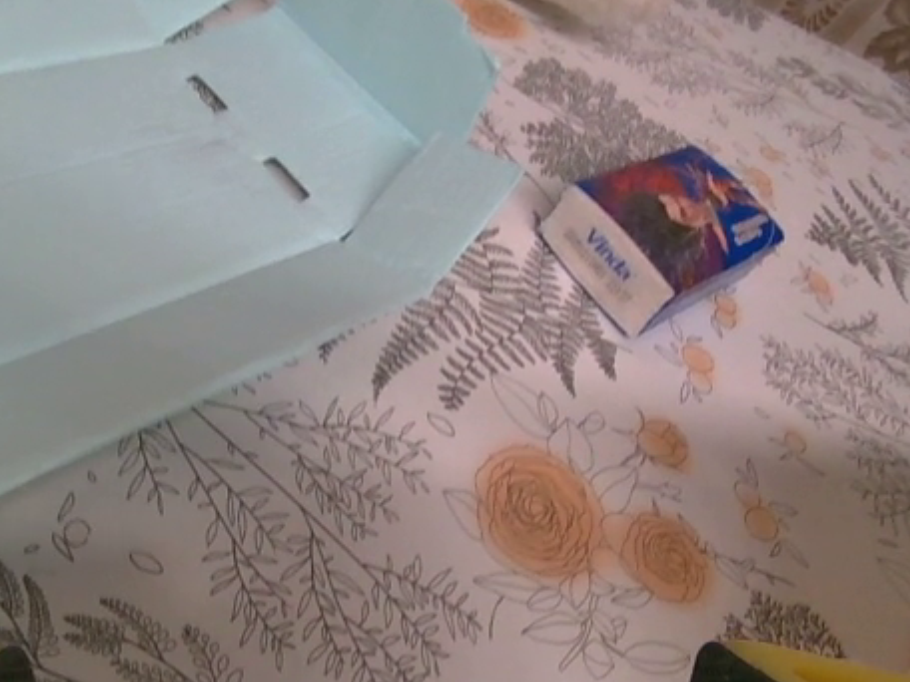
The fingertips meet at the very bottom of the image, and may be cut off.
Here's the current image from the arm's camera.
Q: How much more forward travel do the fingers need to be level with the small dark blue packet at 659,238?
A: The small dark blue packet at 659,238: 0.180 metres.
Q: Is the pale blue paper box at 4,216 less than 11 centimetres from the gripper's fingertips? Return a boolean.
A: false
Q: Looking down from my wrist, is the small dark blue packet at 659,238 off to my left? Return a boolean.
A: false
